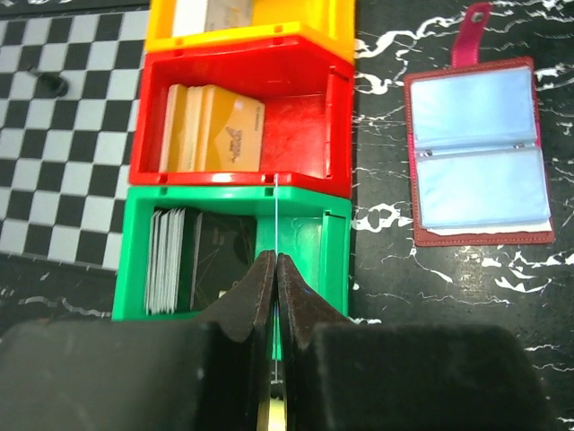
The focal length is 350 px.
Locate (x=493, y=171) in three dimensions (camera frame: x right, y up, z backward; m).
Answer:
(0.177, 0.039, -0.288)

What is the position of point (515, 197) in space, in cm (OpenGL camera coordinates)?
(19.0, 1.7, -28.1)

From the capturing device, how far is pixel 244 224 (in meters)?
0.333

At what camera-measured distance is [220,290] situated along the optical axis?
315 millimetres

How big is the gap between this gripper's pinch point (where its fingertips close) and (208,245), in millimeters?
177

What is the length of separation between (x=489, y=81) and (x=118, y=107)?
14.24 inches

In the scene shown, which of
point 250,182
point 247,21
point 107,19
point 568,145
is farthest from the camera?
point 107,19

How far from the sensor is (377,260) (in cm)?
30.8

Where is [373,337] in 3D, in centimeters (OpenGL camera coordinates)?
(0.9, -1.1, -3.3)

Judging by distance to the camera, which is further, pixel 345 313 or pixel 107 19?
pixel 107 19

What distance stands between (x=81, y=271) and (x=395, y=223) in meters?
0.315

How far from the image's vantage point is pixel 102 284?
372 millimetres

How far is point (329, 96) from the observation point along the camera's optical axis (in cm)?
29.3

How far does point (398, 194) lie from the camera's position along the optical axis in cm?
31.3

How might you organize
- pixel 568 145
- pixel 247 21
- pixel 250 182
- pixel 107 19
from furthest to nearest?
pixel 107 19
pixel 247 21
pixel 568 145
pixel 250 182

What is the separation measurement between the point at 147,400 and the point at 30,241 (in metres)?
0.437

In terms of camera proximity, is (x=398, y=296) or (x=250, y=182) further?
(x=398, y=296)

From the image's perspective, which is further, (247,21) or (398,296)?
(247,21)

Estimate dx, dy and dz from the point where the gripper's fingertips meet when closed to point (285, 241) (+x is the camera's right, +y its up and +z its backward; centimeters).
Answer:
(0.7, -0.4, -17.8)

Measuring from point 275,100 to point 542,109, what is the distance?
235mm

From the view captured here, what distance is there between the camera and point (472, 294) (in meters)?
0.286

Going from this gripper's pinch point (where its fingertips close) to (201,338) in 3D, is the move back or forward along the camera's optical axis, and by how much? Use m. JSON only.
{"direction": "back", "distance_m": 0.117}

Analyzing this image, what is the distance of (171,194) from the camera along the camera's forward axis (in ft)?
0.916

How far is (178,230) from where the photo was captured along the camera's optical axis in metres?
0.298

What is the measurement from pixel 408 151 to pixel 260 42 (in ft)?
0.518

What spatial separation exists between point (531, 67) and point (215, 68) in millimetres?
269

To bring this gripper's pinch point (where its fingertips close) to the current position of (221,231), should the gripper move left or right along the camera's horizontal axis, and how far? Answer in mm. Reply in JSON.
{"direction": "left", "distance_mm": 52}
